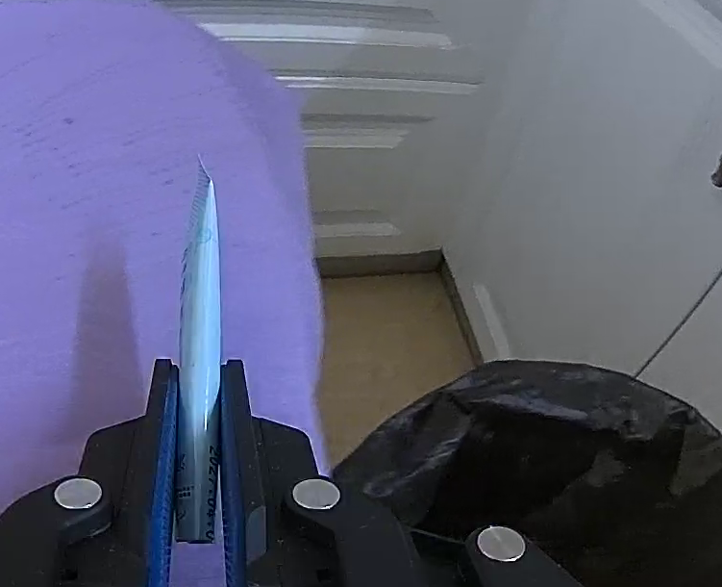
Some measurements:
> Along the viewing direction, how far away is the black bag near (583,525)?
29.9 cm
> Find the distance between the point at (133,295) and the point at (481,390).
16.2 cm
> The flat pale-blue wrapper near (200,286): less than 6.7 cm from camera?
Nope
> closer one? the point at (133,295) / the point at (369,357)
The point at (133,295)
> I want to know how far the point at (664,276) is from the camera.
50.9 cm
> Give me the depth of the point at (385,157).
79.6 cm
